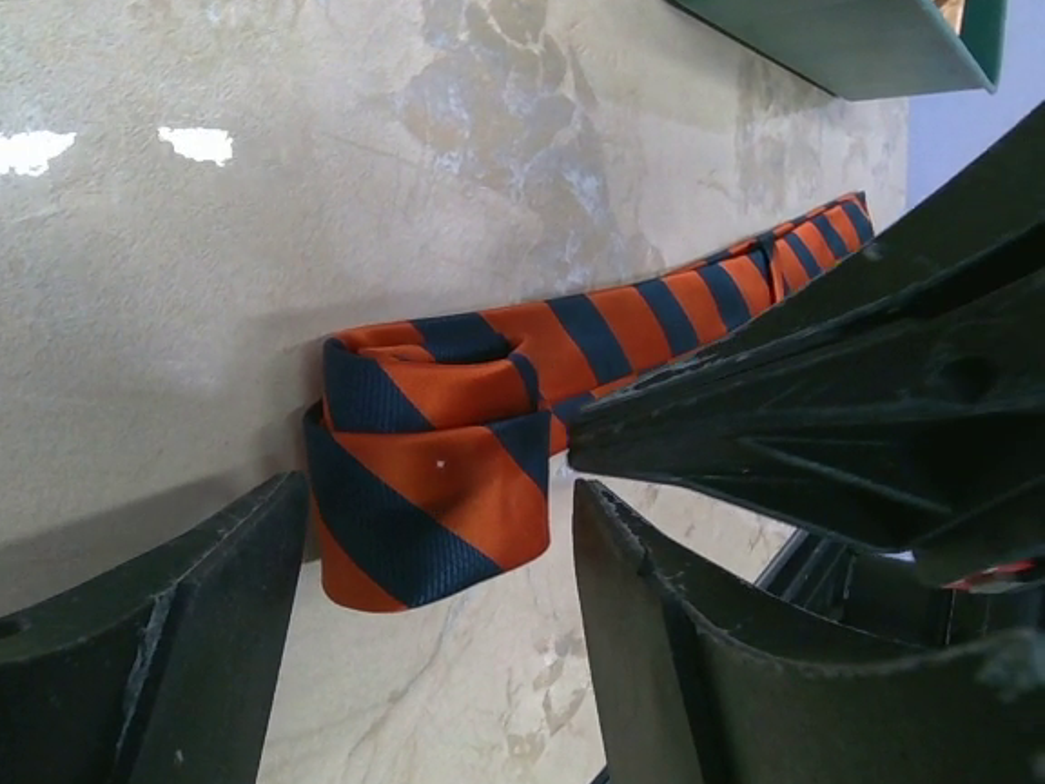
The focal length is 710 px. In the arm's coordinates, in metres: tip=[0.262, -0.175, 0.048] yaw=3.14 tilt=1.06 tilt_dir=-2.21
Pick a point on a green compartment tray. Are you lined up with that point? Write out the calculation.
Green compartment tray: at (830, 4)
Where the gripper would land if lowered straight down: (427, 489)
Gap right in the picture ≈ 0.201 m
Gap up in the picture ≈ 0.163 m
Picture right, in the arm's axes = (cos(yaw), sin(yaw)) = (cos(3.14), sin(3.14)) = (-1.000, 0.002)
Picture up, in the arm's axes = (-sin(yaw), cos(yaw)) = (-0.002, -1.000)
Move = gap right × picture right + gap up × picture up = 0.201 × (-1.000, 0.002) + 0.163 × (-0.002, -1.000) = (-0.201, -0.163) m
Goal = tip + move = (0.262, -0.175) + (-0.201, -0.163) = (0.061, -0.338) m
Length of the move = √((-0.201)² + (-0.163)²) = 0.259 m
Lined up (within 0.02 m)? 0.259 ≥ 0.02, so no
